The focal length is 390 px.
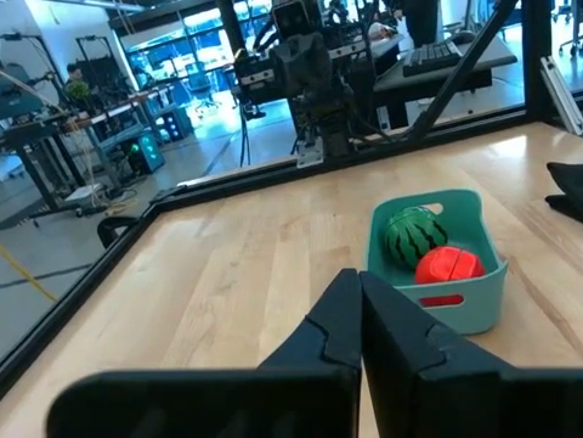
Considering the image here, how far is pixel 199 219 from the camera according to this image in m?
0.690

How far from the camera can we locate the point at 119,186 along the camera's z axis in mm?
4342

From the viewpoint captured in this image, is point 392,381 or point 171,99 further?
point 171,99

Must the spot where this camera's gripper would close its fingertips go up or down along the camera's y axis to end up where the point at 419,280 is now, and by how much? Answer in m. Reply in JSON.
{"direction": "down", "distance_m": 0.028}

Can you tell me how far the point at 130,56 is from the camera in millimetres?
4611

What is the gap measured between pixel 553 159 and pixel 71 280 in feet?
9.822

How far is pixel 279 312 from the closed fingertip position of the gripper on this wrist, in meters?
0.289

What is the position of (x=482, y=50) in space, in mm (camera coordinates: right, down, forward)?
(322, -284, 635)

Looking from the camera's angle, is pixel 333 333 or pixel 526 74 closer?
pixel 333 333

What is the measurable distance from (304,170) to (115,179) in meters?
4.069

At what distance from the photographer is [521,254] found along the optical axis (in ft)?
1.154

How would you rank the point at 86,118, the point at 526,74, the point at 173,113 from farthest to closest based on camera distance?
the point at 173,113, the point at 86,118, the point at 526,74

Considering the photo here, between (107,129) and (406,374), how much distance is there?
499.1 cm

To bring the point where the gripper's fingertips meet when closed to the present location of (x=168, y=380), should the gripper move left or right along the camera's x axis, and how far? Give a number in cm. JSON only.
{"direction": "left", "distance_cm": 3.1}

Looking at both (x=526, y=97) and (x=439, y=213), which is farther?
(x=526, y=97)

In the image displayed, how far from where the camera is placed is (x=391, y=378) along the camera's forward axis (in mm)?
72

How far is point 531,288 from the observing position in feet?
1.010

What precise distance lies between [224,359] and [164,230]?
388 millimetres

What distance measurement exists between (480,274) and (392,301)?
23.3 cm

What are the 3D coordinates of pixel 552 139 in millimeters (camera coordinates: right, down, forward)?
(403, -123, 573)

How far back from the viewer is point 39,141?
4.190m

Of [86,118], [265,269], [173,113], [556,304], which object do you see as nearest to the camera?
[556,304]

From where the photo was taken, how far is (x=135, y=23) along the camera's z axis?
4.614 m

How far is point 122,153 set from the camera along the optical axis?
452.2 centimetres

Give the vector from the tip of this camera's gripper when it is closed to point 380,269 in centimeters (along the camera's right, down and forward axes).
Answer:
(6.2, 2.6, 24.6)

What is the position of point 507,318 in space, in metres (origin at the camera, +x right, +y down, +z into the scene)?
(0.168, 0.077, 0.290)

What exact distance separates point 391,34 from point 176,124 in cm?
389.5
